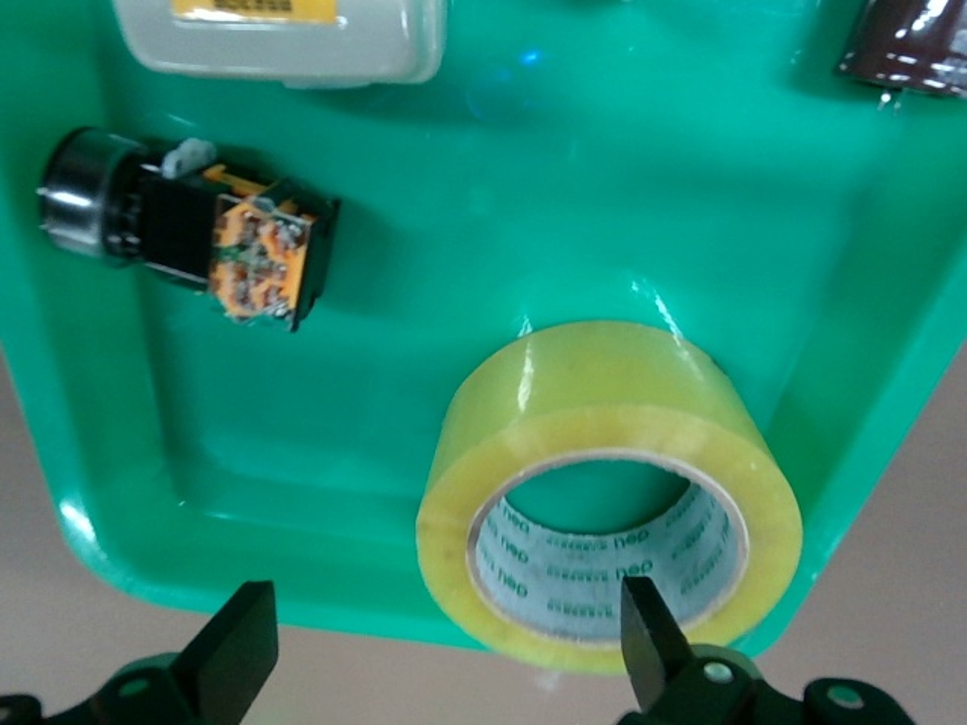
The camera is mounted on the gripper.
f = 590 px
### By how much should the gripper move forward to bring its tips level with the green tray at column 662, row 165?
around 0.6 cm

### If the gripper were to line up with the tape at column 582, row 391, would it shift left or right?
right

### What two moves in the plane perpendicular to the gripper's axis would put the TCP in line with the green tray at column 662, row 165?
right 5.8 cm and up 11.8 cm

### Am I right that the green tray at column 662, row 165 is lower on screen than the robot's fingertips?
no

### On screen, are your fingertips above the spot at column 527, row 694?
yes

